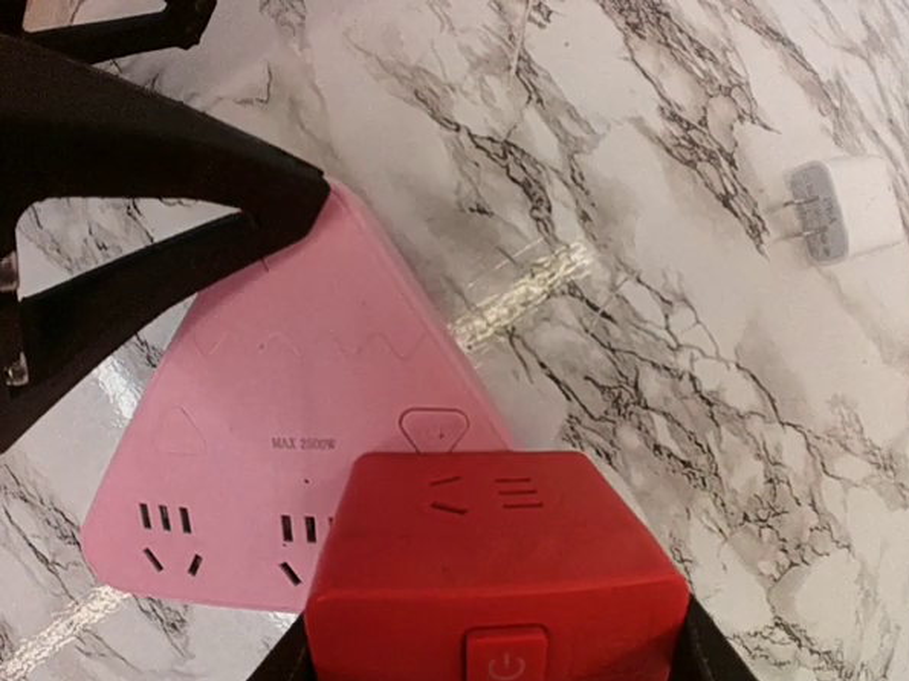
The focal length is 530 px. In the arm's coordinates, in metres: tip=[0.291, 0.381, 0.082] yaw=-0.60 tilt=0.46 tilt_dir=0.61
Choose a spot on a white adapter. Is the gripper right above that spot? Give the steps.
White adapter: at (844, 197)
Where the gripper would land: (482, 629)
Gap right in the image: about 0.153 m
Gap up in the image: about 0.112 m
Image right, in the arm's axes = (cos(yaw), sin(yaw)) = (cos(-0.60), sin(-0.60)) = (0.825, -0.565)
Image up, in the arm's axes = (-sin(yaw), cos(yaw)) = (0.565, 0.825)
Move = gap right * image right + gap up * image up = 0.153 * (0.825, -0.565) + 0.112 * (0.565, 0.825) = (0.190, 0.006) m
New position = tip + move = (0.291, 0.381) + (0.190, 0.006) = (0.481, 0.387) m
Distance to move = sqrt(0.190^2 + 0.006^2) = 0.190 m
Lined up (within 0.02 m)? 0.190 >= 0.02, so no
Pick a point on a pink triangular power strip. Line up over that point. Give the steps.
Pink triangular power strip: at (317, 359)
Where the gripper would land: (482, 629)
Gap right in the image: about -0.032 m
Gap up in the image: about 0.052 m
Image right, in the arm's axes = (cos(yaw), sin(yaw)) = (cos(-0.60), sin(-0.60)) = (0.825, -0.565)
Image up, in the arm's axes = (-sin(yaw), cos(yaw)) = (0.565, 0.825)
Move = gap right * image right + gap up * image up = -0.032 * (0.825, -0.565) + 0.052 * (0.565, 0.825) = (0.003, 0.061) m
New position = tip + move = (0.291, 0.381) + (0.003, 0.061) = (0.294, 0.442) m
Distance to move = sqrt(0.003^2 + 0.061^2) = 0.061 m
Lined up before moving (within 0.02 m)? 0.061 >= 0.02, so no
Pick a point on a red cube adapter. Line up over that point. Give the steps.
Red cube adapter: at (494, 596)
Where the gripper would land: (482, 629)
Gap right in the image: about -0.003 m
Gap up in the image: about 0.020 m
Image right, in the arm's axes = (cos(yaw), sin(yaw)) = (cos(-0.60), sin(-0.60)) = (0.825, -0.565)
Image up, in the arm's axes = (-sin(yaw), cos(yaw)) = (0.565, 0.825)
Move = gap right * image right + gap up * image up = -0.003 * (0.825, -0.565) + 0.020 * (0.565, 0.825) = (0.009, 0.018) m
New position = tip + move = (0.291, 0.381) + (0.009, 0.018) = (0.300, 0.399) m
Distance to move = sqrt(0.009^2 + 0.018^2) = 0.02012 m
Lined up before moving (within 0.02 m)? 0.02012 >= 0.02, so no
